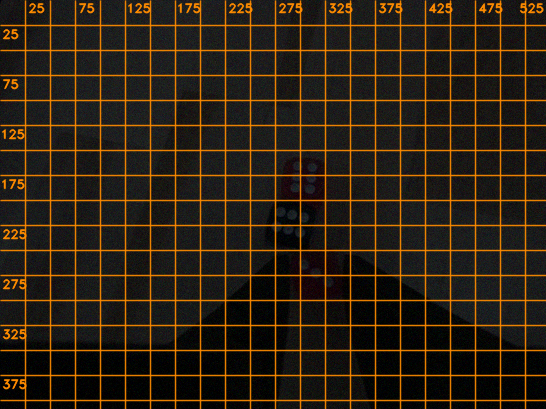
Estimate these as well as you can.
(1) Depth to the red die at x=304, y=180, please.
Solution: Looks like 11.5cm.
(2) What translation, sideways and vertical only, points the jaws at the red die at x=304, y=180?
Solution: Slide 0.5cm to the left and 2.3cm up.
